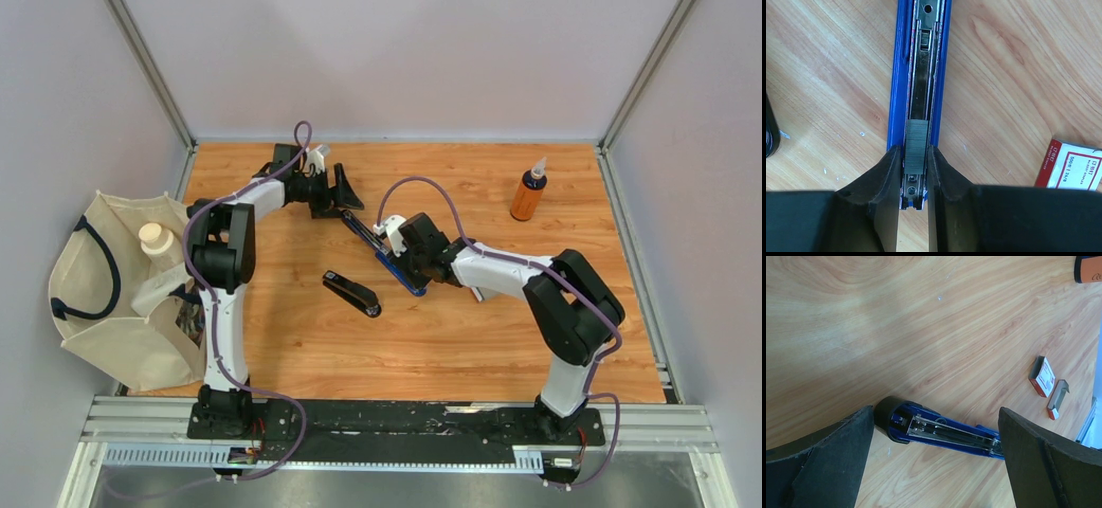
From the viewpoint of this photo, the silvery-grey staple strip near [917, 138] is 5.2 in away.
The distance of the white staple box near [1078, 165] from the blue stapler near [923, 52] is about 5.5 in.
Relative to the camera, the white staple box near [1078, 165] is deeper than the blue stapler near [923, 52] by 2.0 in.
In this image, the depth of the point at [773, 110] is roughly 5.6 in.
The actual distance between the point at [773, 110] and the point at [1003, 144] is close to 6.5 in.
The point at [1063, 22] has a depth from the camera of 6.1 in.
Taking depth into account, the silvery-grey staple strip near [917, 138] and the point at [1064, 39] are 4.7 in apart.
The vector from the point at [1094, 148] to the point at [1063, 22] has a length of 3.6 in.
